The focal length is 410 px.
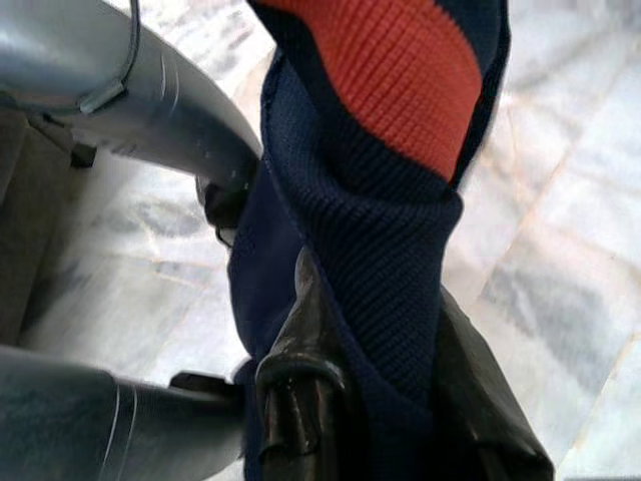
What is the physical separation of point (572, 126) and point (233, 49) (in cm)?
82.4

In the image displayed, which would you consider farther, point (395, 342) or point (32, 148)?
point (32, 148)

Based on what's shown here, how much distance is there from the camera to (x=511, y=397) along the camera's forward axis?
0.060 meters

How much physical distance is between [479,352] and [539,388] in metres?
0.760

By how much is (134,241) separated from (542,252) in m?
0.852

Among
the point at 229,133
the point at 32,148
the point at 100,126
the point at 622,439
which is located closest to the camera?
the point at 100,126

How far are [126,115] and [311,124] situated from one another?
0.964 ft

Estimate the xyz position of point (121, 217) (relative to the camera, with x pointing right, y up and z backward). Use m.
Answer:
(-0.458, 0.040, -0.913)

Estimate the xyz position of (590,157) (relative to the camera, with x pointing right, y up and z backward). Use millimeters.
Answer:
(565, 164, -843)

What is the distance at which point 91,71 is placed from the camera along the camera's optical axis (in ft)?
0.894

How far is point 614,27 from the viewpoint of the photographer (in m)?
0.959

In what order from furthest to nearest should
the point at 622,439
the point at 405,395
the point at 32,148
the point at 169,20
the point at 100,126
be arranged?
the point at 169,20, the point at 32,148, the point at 622,439, the point at 100,126, the point at 405,395

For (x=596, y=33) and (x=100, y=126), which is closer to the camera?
(x=100, y=126)

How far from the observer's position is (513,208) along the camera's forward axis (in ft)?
2.685

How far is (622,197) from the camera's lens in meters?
0.804

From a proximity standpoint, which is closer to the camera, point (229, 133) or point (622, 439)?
point (229, 133)

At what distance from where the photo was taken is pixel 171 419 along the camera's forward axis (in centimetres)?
30.8

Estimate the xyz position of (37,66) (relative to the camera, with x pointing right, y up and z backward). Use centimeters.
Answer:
(-18.2, 10.8, -25.5)

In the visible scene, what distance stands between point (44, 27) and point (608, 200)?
3.064 feet

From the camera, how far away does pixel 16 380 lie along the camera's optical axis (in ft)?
0.749

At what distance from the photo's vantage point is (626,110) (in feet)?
2.871

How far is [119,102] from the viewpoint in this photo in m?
0.292

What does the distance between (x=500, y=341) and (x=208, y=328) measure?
1.819 feet
